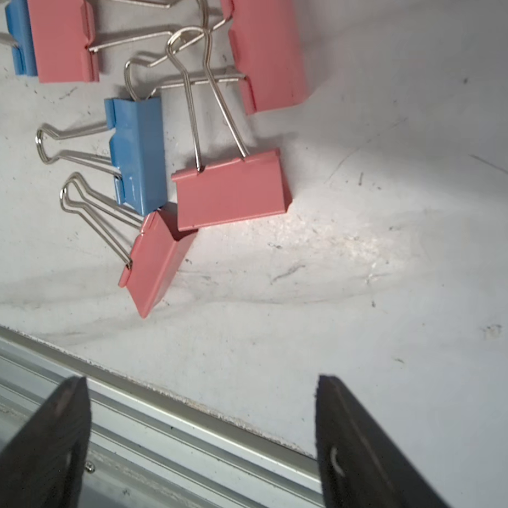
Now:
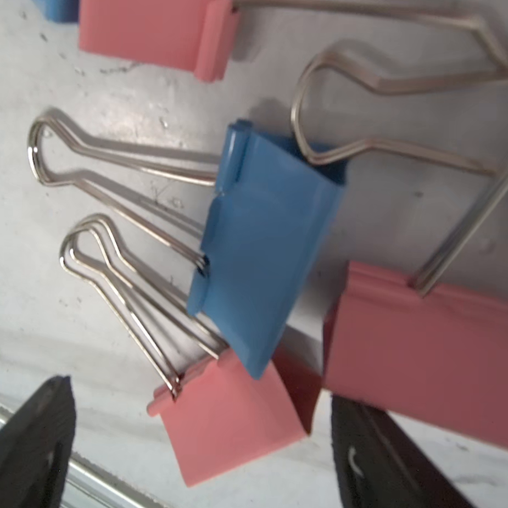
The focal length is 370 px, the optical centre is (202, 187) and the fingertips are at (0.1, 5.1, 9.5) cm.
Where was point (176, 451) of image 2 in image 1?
[136, 302]
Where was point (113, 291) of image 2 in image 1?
[89, 217]
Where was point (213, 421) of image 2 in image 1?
[147, 273]
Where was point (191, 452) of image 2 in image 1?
[141, 297]
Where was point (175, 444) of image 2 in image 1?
[134, 298]
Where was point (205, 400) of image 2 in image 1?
[141, 261]
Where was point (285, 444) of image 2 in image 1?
[178, 266]
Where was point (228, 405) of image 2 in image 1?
[151, 256]
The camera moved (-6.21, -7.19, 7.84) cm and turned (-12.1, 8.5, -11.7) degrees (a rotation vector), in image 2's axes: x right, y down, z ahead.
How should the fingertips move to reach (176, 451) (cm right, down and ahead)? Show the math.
In image 1: (136, 302)
Lens distortion: small
Corrected for the turn = (136, 302) rotated by (12.1, -8.5, 11.7) degrees = (67, 203)
Parallax in y = 203 - 451 = -248 px
Pixels from centre = 203 - 187 = 16 px
Depth = (focal length * move down - pixels from centre * move ahead) / parallax = (370 * (-7.19) - 16 * 7.84) / (-248) = (-2660.3 - 125.44) / (-248) = -2785.74 / (-248) = 11.2 cm
Right of the camera ~ -0.8 cm
Down from the camera ~ 7.5 cm
Offset = (right, down, depth) - fingertips = (-0.8, 7.5, 11.2) - (0.1, 5.1, 9.5) = (-0.9, 2.4, 1.7) cm
Is that point where the fingertips would close? no
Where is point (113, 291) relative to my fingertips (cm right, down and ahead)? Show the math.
In image 1: (89, 217)
Lens distortion: small
Corrected for the turn = (89, 217) rotated by (12.1, -8.5, 11.7) degrees = (28, 107)
Parallax in y = 107 - 291 = -184 px
Pixels from centre = 107 - 187 = -80 px
Depth = (focal length * move down - pixels from centre * move ahead) / parallax = (370 * (-7.19) - (-80) * 7.84) / (-184) = (-2660.3 - (-627.2)) / (-184) = -2033.1 / (-184) = 11.0 cm
Right of the camera ~ -2.6 cm
Down from the camera ~ 2.9 cm
Offset = (right, down, depth) - fingertips = (-2.6, 2.9, 11.0) - (0.1, 5.1, 9.5) = (-2.7, -2.2, 1.5) cm
Is that point where the fingertips would close? no
